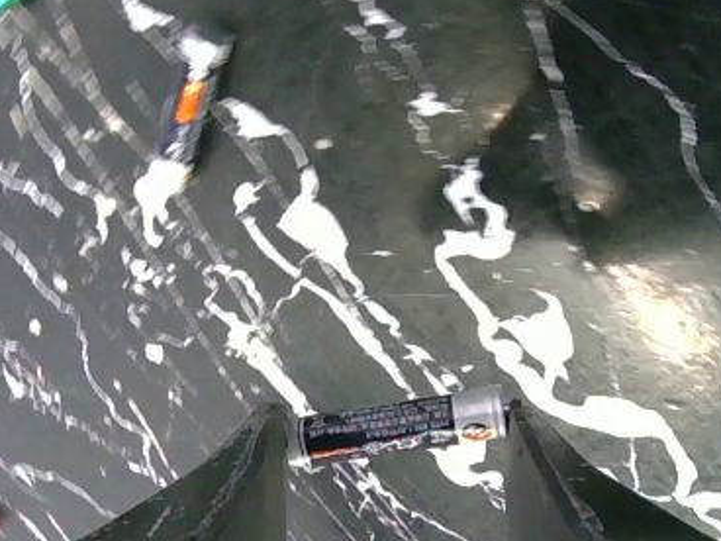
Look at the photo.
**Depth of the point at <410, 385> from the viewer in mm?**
205 mm.

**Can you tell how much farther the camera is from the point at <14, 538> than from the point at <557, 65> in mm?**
196 mm.

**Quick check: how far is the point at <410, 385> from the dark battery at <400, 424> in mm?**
62 mm.

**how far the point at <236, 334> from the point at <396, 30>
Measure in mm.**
101 mm.

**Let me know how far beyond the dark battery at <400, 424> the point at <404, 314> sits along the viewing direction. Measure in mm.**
51 mm.

